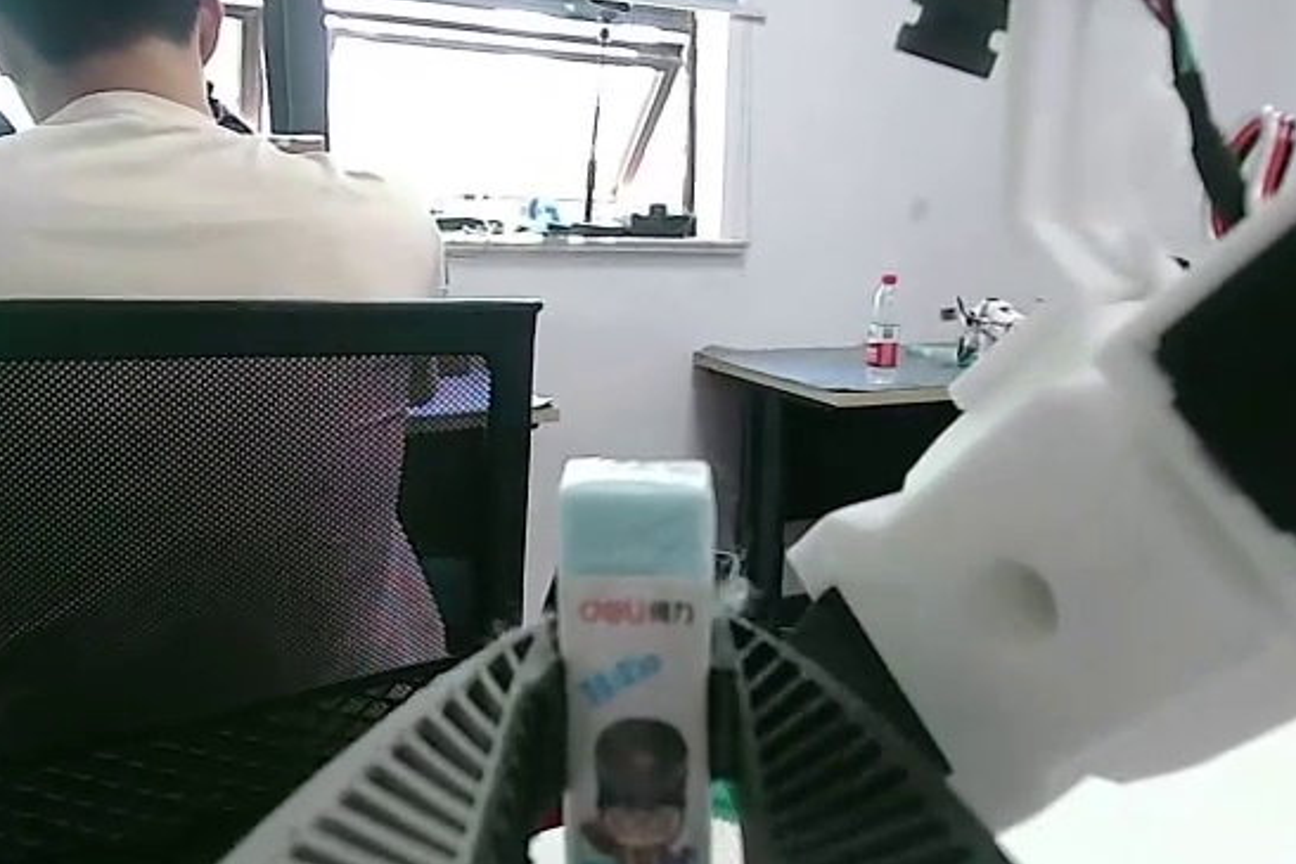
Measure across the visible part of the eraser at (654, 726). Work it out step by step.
True size ≈ 1.6 cm
Opposite edges: (569, 726), (707, 726)
Size in the image = 707 − 569 = 138 px
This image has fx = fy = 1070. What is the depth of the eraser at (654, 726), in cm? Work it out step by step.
Depth = focal length × true size / size in the image = 1070 × 1.6 / 138 = 12.4 cm
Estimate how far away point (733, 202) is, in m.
2.573
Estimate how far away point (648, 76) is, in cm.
251.1
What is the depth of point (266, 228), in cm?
76.9
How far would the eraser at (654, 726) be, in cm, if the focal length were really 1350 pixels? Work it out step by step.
Depth = focal length × true size / size in the image = 1350 × 1.6 / 138 = 15.7 cm
